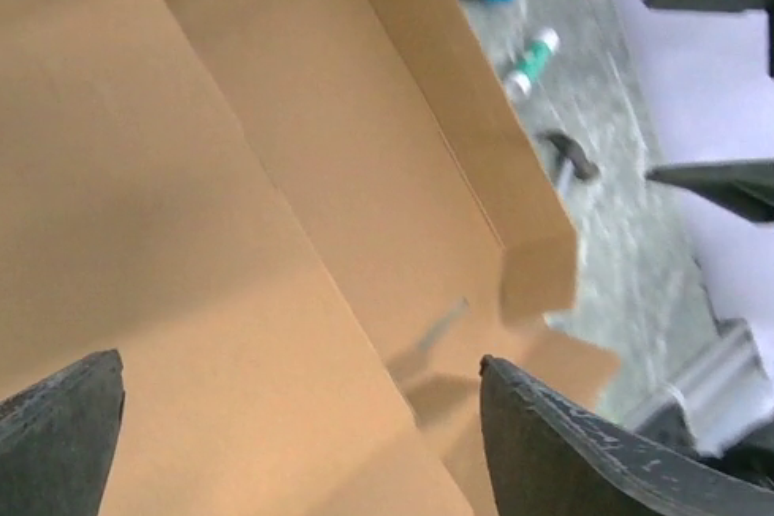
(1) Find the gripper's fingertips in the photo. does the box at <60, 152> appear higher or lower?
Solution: higher
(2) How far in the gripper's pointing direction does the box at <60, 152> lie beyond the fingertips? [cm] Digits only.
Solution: 13.7
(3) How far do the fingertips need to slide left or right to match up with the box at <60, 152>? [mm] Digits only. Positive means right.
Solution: -104
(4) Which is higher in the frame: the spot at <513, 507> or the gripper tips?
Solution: the gripper tips
